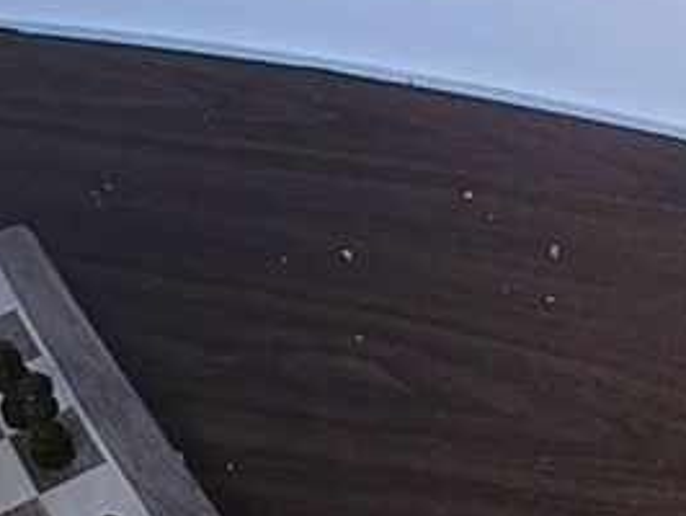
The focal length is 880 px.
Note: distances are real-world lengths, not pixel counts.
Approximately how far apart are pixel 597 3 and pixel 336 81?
0.176 meters

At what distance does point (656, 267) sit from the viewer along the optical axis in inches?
18.29

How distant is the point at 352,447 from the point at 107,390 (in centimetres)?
10.6

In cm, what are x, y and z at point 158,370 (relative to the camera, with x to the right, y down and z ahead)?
(-8.3, 5.1, 38.6)

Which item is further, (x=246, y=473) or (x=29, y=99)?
(x=29, y=99)

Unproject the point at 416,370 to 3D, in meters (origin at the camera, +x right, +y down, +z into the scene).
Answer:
(0.034, 0.051, 0.401)

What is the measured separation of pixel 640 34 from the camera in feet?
1.768

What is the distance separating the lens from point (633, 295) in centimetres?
44.8

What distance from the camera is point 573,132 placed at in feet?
1.781

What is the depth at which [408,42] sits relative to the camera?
574 millimetres

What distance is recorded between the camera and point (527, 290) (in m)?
0.444

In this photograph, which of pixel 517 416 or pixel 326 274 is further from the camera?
pixel 326 274

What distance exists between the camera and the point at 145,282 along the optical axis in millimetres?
422

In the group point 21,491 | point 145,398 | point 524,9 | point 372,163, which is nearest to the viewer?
point 21,491

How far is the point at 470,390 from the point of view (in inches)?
15.56

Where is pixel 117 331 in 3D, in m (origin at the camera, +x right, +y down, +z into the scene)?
(-0.105, 0.034, 0.398)

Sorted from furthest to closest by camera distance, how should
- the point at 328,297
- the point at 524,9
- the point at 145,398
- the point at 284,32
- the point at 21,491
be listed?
the point at 284,32 → the point at 524,9 → the point at 328,297 → the point at 145,398 → the point at 21,491

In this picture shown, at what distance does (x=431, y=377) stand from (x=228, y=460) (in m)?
0.102

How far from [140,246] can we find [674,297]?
0.929 feet

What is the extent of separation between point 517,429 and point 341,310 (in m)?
0.102

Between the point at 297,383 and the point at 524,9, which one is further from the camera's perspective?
the point at 524,9

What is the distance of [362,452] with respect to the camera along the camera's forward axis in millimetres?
366

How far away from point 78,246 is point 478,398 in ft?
0.701
